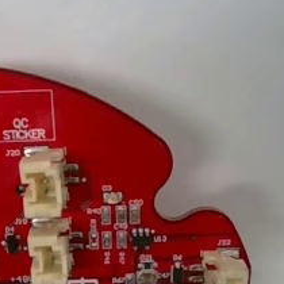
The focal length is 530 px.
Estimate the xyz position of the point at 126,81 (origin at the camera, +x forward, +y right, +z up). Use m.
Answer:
(0.092, -0.003, 0.010)

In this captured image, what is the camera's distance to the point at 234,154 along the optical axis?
0.10m

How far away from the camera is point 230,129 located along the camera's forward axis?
96 mm

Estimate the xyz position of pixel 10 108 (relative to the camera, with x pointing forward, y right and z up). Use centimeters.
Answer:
(7.9, -1.9, 0.5)

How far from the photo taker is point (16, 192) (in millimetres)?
82

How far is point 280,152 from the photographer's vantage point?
0.10 meters

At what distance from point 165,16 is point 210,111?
0.058 ft

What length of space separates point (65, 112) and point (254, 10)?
36mm

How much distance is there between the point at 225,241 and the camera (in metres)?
0.09

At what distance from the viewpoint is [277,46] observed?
0.09 meters

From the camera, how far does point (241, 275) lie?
8.4 centimetres

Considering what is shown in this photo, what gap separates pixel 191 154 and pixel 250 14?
0.98 inches

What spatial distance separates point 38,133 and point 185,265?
0.107 ft

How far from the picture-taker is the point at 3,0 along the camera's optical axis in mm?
87

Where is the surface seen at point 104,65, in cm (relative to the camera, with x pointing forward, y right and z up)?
(9.1, -0.6, 1.2)

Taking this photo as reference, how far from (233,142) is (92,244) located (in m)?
0.03

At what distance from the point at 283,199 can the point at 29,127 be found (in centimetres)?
5.0

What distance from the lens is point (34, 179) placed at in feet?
0.25
